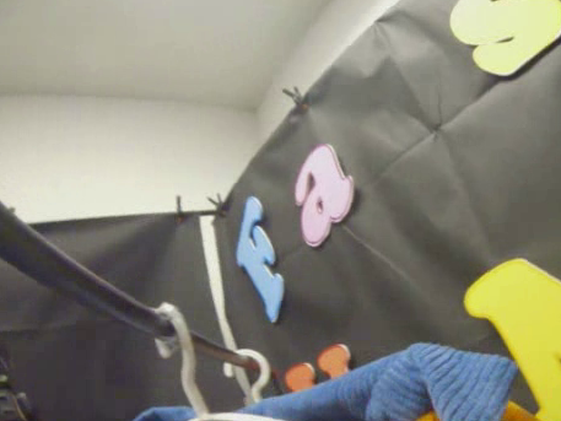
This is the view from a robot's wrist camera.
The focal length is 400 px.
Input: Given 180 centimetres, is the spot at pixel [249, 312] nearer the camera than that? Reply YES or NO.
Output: YES.
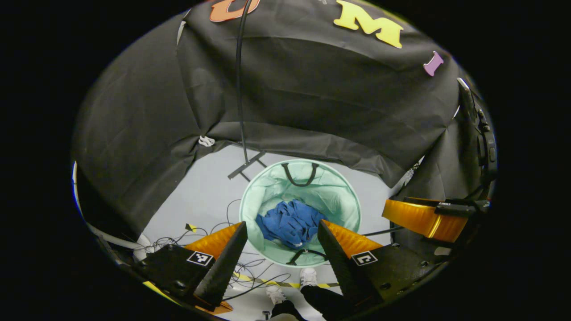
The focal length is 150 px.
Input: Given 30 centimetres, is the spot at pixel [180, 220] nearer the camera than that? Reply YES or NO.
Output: NO.
